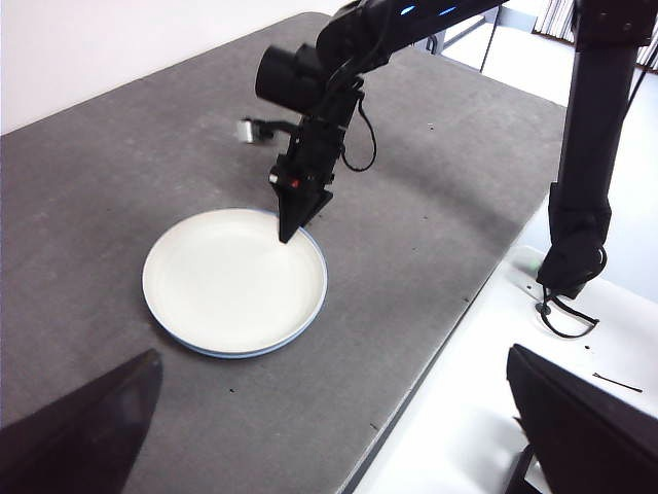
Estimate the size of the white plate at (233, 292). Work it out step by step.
Real size ≈ 22.2 cm
Edges: (143, 283), (326, 283)
Size in pixels = 326 - 143 = 183 px
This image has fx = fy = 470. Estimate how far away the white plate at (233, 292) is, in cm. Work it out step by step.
Distance from the camera = focal length · real size / size in pixels = 470 · 22.2 / 183 = 57.0 cm
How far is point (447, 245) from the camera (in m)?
0.69
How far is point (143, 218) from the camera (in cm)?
67.8
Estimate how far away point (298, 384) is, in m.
0.52
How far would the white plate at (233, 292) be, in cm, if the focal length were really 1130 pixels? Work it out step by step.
Distance from the camera = focal length · real size / size in pixels = 1130 · 22.2 / 183 = 137.1 cm
